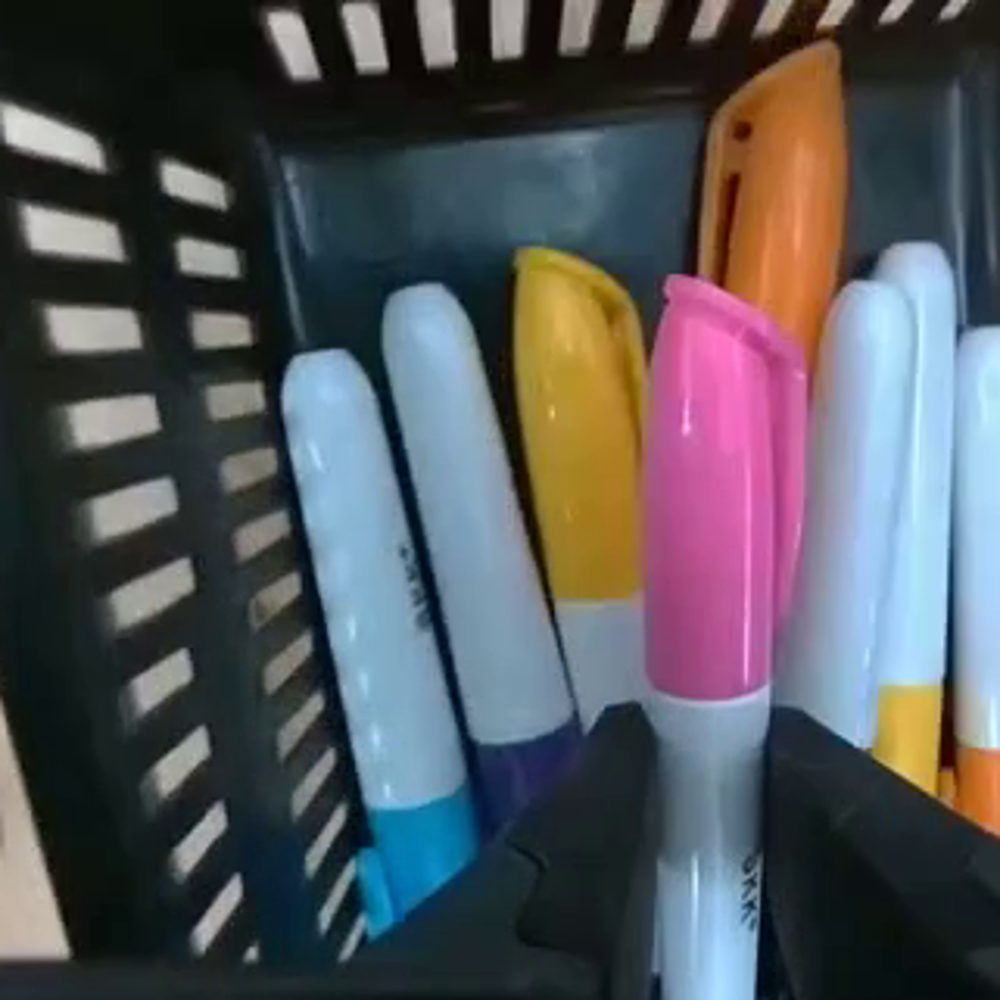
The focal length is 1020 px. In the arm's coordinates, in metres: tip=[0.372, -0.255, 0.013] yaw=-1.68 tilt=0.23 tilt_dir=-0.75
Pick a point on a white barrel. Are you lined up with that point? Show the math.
White barrel: at (830, 649)
Spot straight below the gripper: (706, 736)
Offset right in the picture ≈ 0.013 m
Offset up in the picture ≈ 0.009 m
Picture right, in the arm's axes = (cos(yaw), sin(yaw)) = (cos(-1.68), sin(-1.68)) = (-0.109, -0.994)
Picture up, in the arm's axes = (-sin(yaw), cos(yaw)) = (0.994, -0.109)
Move = offset right * picture right + offset up * picture up = 0.013 * (-0.109, -0.994) + 0.009 * (0.994, -0.109) = (0.008, -0.014) m
New position = tip + move = (0.372, -0.255) + (0.008, -0.014) = (0.380, -0.269) m
Length of the move = sqrt(0.008^2 + (-0.014)^2) = 0.016 m
Lined up (within 0.02 m)? 0.016 < 0.02, so yes
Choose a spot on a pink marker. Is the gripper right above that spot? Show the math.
Pink marker: at (724, 415)
Spot straight below the gripper: (706, 736)
Offset right in the picture ≈ -0.002 m
Offset up in the picture ≈ 0.035 m
Picture right, in the arm's axes = (cos(yaw), sin(yaw)) = (cos(-1.68), sin(-1.68)) = (-0.109, -0.994)
Picture up, in the arm's axes = (-sin(yaw), cos(yaw)) = (0.994, -0.109)
Move = offset right * picture right + offset up * picture up = -0.002 * (-0.109, -0.994) + 0.035 * (0.994, -0.109) = (0.035, -0.002) m
New position = tip + move = (0.372, -0.255) + (0.035, -0.002) = (0.407, -0.257) m
Length of the move = sqrt(0.035^2 + (-0.002)^2) = 0.035 m
Lined up (within 0.02 m)? 0.035 >= 0.02, so no
